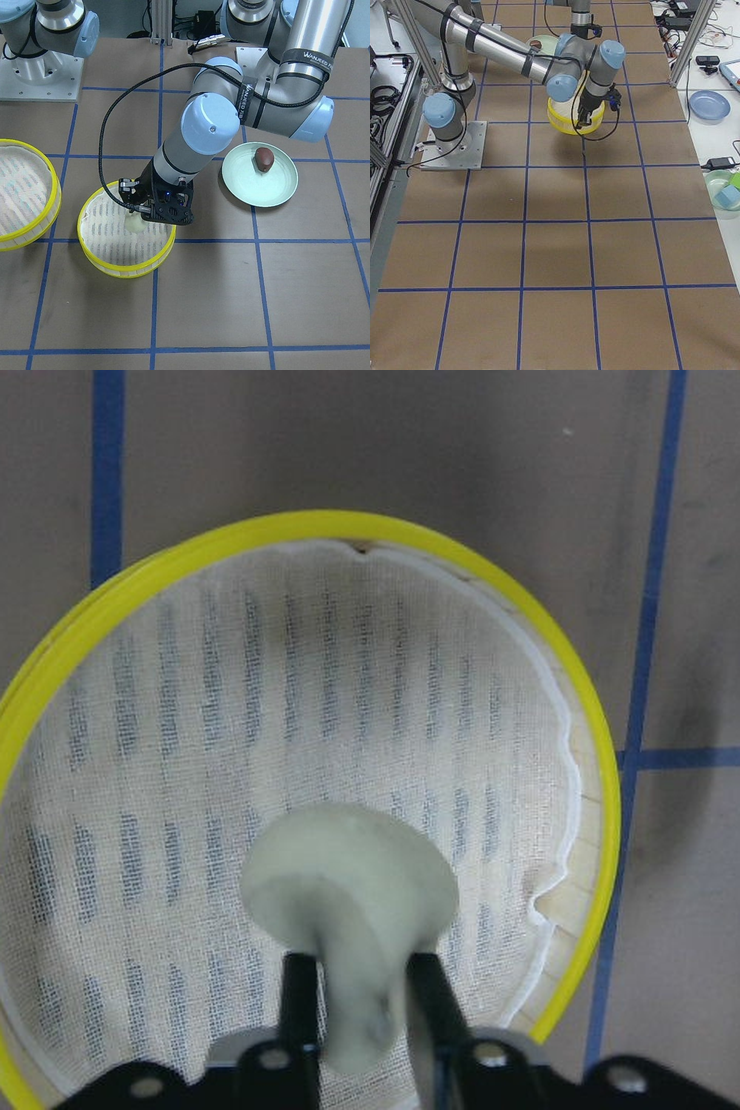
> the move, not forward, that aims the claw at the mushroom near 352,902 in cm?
left: 0.3, up: 2.2
